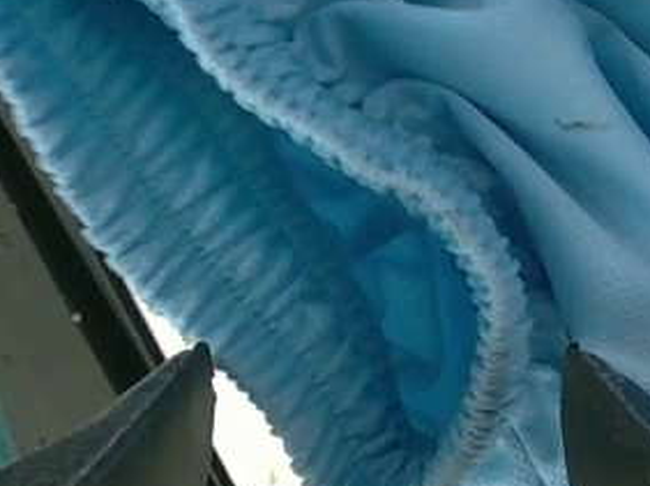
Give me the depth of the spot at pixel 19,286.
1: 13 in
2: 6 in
1
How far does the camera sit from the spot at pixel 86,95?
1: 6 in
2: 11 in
1
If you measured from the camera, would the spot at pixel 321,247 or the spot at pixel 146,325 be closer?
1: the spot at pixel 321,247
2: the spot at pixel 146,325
1
